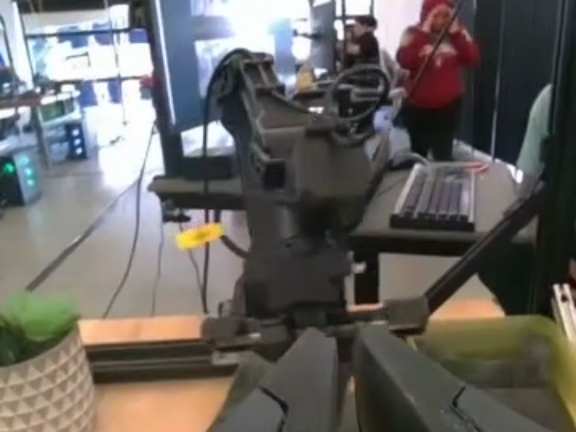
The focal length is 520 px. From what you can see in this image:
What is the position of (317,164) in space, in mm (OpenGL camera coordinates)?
(22, 38, -390)

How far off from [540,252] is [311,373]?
65.7 centimetres

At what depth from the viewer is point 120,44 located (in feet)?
16.692

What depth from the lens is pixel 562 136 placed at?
0.601m

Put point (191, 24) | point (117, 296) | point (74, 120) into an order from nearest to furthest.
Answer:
point (191, 24) < point (117, 296) < point (74, 120)

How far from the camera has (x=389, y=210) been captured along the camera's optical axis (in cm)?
109.9

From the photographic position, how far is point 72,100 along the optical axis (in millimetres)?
5208

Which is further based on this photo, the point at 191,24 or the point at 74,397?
the point at 191,24

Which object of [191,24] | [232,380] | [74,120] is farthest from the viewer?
[74,120]

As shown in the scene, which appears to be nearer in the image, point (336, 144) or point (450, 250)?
point (336, 144)

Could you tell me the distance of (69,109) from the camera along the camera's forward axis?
5.252 metres

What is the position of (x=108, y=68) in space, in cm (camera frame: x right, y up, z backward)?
(-176.4, 144.4, -515.9)

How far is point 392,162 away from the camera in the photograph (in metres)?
1.447

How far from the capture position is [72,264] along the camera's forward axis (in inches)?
130.59

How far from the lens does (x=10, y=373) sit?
1.644 ft

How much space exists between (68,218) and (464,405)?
4.583m

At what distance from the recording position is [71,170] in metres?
5.391

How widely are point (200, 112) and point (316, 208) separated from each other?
78.3 cm

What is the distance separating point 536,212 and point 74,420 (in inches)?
23.31

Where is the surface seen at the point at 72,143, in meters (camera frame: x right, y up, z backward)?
(-2.215, 0.743, -5.377)

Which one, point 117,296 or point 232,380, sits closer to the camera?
point 232,380

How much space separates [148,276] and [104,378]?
2424mm

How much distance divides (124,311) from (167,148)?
1.752 meters
